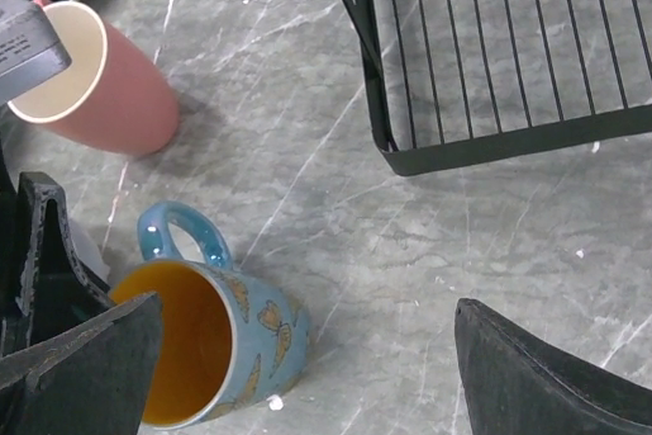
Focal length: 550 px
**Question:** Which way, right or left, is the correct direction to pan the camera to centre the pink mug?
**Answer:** left

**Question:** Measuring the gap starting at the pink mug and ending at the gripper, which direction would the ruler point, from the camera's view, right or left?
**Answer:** right

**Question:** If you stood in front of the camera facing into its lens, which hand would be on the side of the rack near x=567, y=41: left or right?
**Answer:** left

